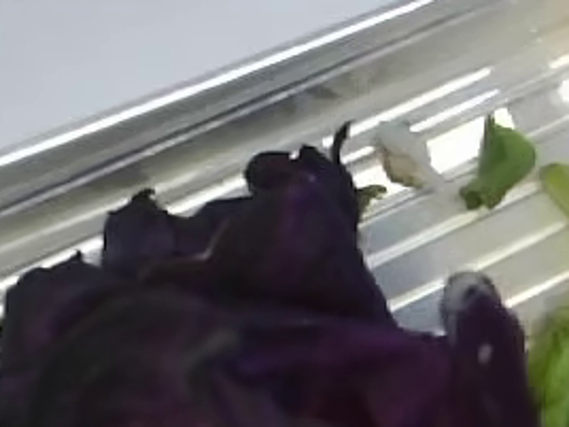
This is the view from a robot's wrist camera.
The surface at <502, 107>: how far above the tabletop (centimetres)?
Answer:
0 cm
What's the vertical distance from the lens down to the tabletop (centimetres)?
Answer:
24 cm
